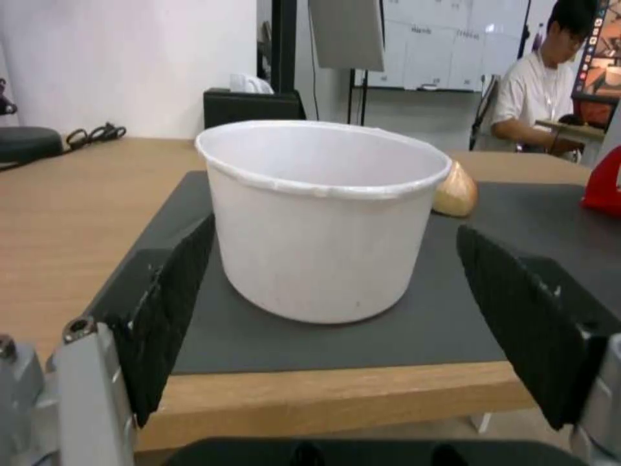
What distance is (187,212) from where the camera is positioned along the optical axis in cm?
42.6

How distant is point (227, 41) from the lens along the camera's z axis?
2.474 ft

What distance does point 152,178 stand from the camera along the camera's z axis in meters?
0.536

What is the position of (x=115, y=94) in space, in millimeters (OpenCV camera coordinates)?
(-466, -253, 747)

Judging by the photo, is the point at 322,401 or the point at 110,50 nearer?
the point at 322,401

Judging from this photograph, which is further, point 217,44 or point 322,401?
point 217,44

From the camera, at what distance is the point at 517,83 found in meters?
1.959

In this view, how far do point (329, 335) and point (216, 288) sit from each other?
0.113m

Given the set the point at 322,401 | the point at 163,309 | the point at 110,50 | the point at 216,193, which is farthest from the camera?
the point at 110,50

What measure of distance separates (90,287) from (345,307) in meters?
0.234

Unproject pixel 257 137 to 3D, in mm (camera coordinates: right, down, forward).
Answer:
(-64, -89, 383)

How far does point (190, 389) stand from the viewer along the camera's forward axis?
20.6 cm

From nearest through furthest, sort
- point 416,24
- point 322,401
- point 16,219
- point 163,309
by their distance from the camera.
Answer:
point 163,309 < point 322,401 < point 16,219 < point 416,24

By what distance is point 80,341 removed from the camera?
0.236ft

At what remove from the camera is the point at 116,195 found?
466 mm

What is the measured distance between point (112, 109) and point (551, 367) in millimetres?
899

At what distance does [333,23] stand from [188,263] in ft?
6.558

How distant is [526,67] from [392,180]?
2.199 m

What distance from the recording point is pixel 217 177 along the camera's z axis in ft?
0.782

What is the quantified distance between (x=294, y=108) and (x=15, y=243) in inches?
19.96

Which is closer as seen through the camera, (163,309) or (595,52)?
(163,309)

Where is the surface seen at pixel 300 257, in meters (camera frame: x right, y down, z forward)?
(-0.007, 0.013, 0.239)

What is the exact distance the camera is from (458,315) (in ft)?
0.941
